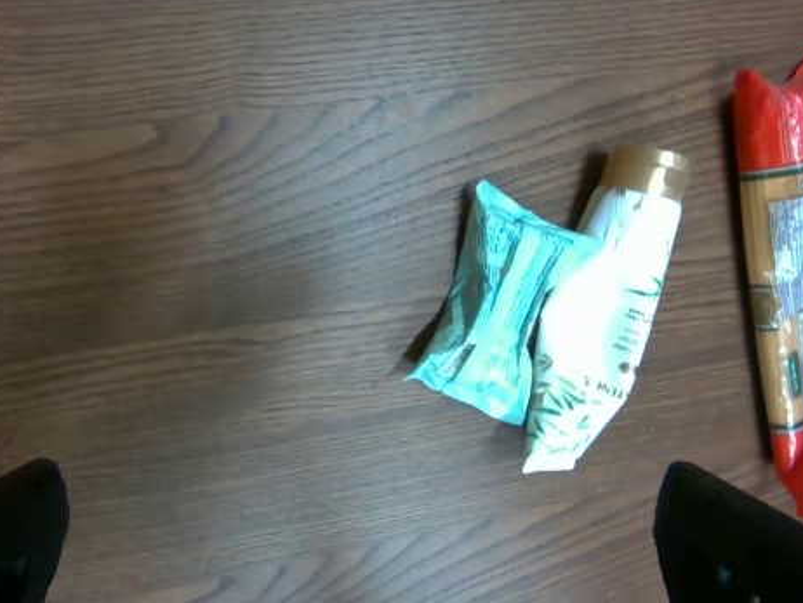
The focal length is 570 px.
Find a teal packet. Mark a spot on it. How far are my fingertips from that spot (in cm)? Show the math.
Where the fingertips would meet: at (347, 491), depth ≈ 9.5 cm
Teal packet: at (522, 252), depth ≈ 32.3 cm
Forward = object depth - fingertip depth = 32.3 - 9.5 = 22.8 cm
Right of the fingertips ≈ 9.8 cm
Down from the fingertips ≈ -5.6 cm
Straight-line distance = √(forward² + right² + down²) = √(22.8² + 9.8² + (-5.6)²) = 25.4 cm
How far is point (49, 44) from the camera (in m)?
0.305
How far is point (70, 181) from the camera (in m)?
0.317
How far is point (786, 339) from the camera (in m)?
0.379
